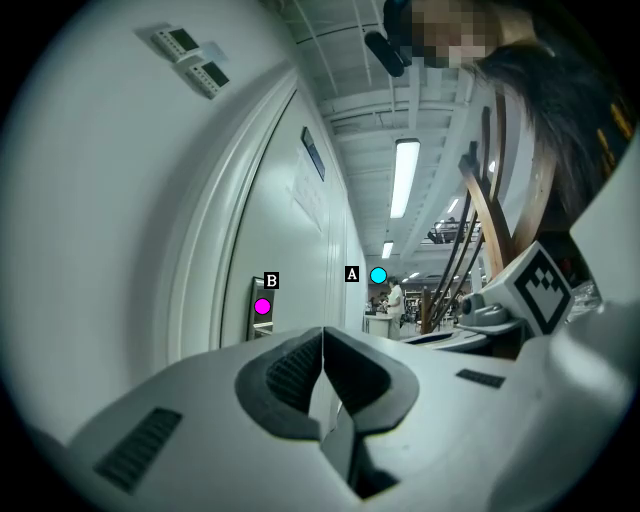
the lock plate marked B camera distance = 1 ft
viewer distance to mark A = 12 ft
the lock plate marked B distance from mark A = 12 ft
